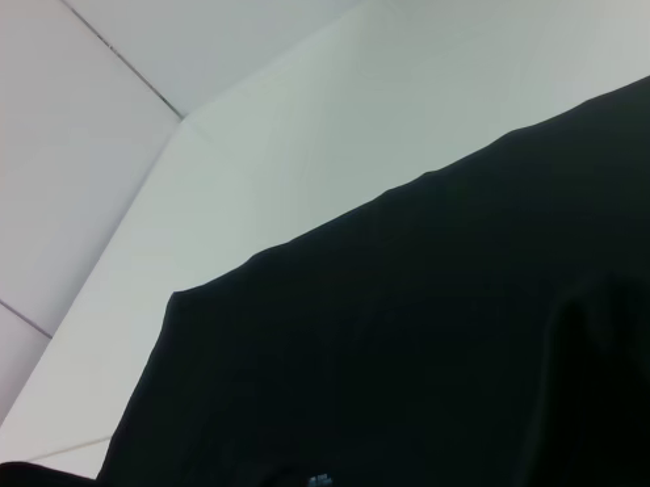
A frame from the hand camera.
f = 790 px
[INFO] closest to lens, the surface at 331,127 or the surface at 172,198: the surface at 331,127
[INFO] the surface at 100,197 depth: 41.0 inches
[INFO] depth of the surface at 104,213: 41.0 inches
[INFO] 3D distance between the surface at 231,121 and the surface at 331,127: 10.2 inches
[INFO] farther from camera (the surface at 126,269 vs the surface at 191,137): the surface at 191,137
